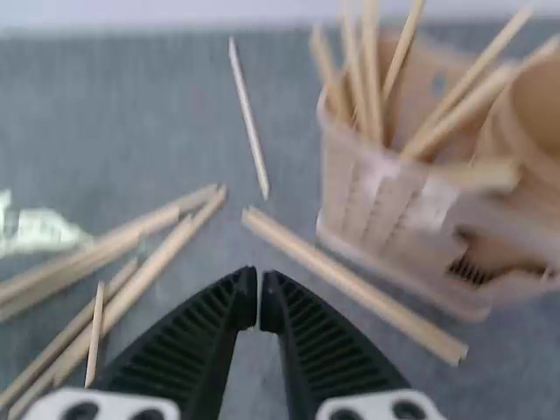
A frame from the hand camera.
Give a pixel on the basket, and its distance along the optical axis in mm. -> (393, 205), 216mm
